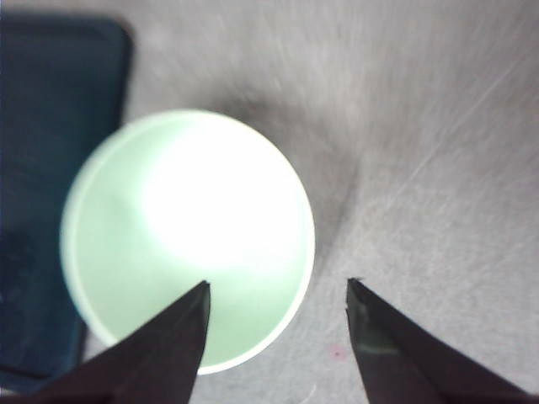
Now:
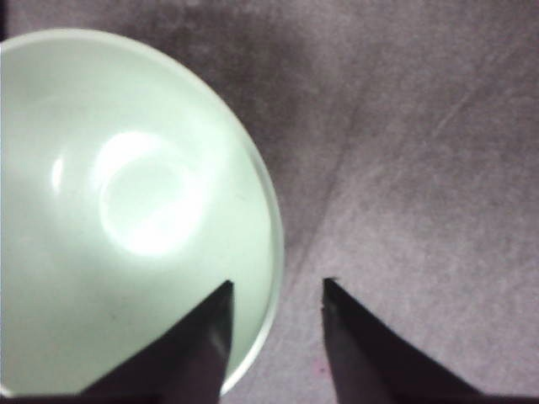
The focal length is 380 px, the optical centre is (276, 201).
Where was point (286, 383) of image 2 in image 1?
[309, 365]
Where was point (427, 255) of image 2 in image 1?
[411, 262]
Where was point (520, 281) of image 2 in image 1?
[478, 282]
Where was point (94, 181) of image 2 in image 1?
[176, 210]
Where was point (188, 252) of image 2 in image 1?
[239, 261]
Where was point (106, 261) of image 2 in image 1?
[178, 268]
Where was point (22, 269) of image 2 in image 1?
[123, 268]
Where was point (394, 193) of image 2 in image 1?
[386, 218]
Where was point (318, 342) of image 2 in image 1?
[334, 330]
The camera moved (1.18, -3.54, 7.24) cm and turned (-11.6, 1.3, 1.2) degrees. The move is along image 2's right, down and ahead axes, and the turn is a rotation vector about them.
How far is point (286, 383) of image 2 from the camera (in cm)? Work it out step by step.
Same point in image 1: (309, 365)
Lens distortion: small
With the camera's turn undone = (309, 365) rotated by (11.6, -1.3, -1.2) degrees = (301, 279)
Shift in y = 279 − 383 = -104 px
Pixels from centre = 279 − 201 = 78 px
Depth = (focal length × move down − pixels from centre × move ahead) ÷ shift = (380 × (-3.54) − 78 × 7.24) ÷ (-104) = (-1345.2 − 564.72) ÷ (-104) = -1909.92 ÷ (-104) = 18.4 cm
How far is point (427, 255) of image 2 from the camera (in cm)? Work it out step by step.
Same point in image 1: (411, 262)
Lens distortion: small
With the camera's turn undone = (411, 262) rotated by (11.6, -1.3, -1.2) degrees = (400, 182)
Shift in y = 182 − 255 = -73 px
Pixels from centre = 182 − 201 = -19 px
Depth = (focal length × move down − pixels from centre × move ahead) ÷ shift = (380 × (-3.54) − (-19) × 7.24) ÷ (-73) = (-1345.2 − (-137.56)) ÷ (-73) = -1207.64 ÷ (-73) = 16.5 cm
